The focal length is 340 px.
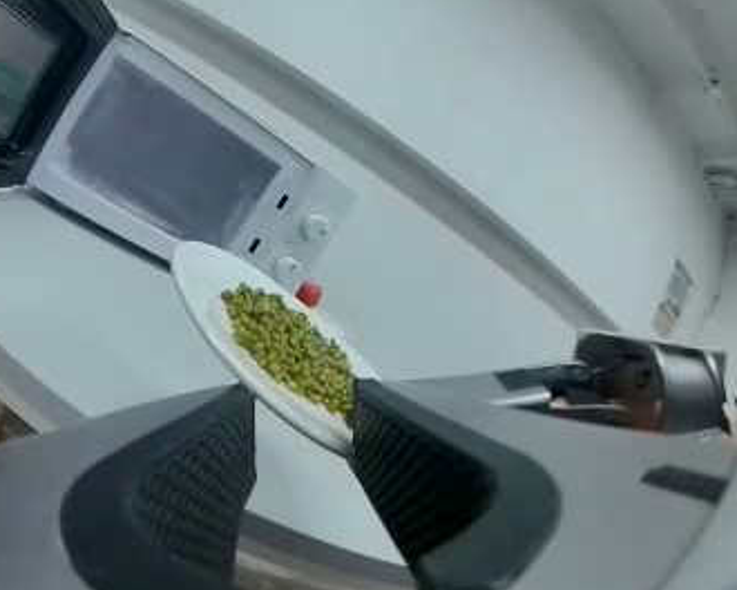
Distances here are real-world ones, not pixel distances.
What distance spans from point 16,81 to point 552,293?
233.5 cm

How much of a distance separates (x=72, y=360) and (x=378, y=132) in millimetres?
1497

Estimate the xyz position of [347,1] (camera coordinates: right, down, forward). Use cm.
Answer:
(-3.7, -131.3, 116.8)

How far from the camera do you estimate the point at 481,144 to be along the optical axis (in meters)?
1.528

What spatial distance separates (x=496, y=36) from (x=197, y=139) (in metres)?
1.759

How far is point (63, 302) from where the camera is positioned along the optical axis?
21.0cm

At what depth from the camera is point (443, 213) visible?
1.676 meters

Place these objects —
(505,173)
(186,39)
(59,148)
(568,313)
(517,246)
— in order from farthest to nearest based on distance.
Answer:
(568,313) → (517,246) → (505,173) → (186,39) → (59,148)

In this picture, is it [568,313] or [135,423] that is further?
[568,313]

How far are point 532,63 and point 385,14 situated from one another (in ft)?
2.800

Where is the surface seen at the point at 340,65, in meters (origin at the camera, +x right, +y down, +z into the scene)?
(-0.088, -0.989, 1.248)

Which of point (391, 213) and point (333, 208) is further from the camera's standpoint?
point (391, 213)

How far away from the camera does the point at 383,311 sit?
1717 millimetres

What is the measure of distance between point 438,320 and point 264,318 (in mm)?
1725

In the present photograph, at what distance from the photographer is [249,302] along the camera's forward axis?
149 mm

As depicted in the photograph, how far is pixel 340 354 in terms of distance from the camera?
0.583 feet

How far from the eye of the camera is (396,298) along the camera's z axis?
1.719 m

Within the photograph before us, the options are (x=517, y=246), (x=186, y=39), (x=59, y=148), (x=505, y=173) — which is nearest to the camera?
(x=59, y=148)

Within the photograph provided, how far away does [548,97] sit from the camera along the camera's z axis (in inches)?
61.98

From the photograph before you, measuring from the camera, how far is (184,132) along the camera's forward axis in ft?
1.213

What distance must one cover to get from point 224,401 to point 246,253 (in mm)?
415

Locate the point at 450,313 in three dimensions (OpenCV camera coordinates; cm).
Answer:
(43.0, 10.5, 182.7)

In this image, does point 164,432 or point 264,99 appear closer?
point 164,432
